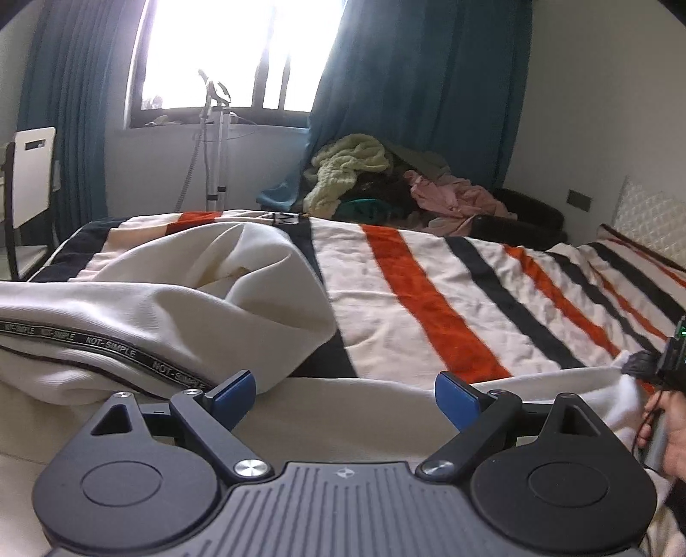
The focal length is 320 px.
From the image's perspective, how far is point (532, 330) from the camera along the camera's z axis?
49.7 cm

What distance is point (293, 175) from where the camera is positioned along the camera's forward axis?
1.539 m

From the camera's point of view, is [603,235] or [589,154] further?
[589,154]

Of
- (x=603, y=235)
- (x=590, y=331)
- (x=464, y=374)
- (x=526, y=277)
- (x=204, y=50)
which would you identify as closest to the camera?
(x=464, y=374)

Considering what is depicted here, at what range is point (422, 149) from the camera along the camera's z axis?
1726mm

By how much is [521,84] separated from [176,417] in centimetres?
252.9

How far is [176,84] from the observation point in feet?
4.374

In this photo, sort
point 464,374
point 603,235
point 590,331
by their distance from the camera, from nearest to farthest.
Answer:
point 464,374 < point 590,331 < point 603,235

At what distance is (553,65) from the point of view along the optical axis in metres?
1.352

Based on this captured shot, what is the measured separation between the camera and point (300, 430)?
23.4cm

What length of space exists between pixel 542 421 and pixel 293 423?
0.642 ft

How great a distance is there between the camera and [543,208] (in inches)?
64.52

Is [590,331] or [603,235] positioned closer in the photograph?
[590,331]

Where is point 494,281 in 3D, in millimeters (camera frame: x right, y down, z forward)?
(321, -38, 650)

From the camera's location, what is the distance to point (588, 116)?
4.036 feet

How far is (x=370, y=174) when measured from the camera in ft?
4.628

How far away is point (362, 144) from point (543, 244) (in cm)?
103.0

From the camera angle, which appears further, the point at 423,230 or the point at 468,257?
the point at 423,230

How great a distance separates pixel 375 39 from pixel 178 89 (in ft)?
3.764

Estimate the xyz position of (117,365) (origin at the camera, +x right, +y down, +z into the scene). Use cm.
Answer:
(-14.0, 4.1, 15.5)

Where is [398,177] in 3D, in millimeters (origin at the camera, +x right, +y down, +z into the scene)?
(250, -590, 1467)

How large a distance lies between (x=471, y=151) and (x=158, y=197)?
1.948 m

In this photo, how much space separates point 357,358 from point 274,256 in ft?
0.536
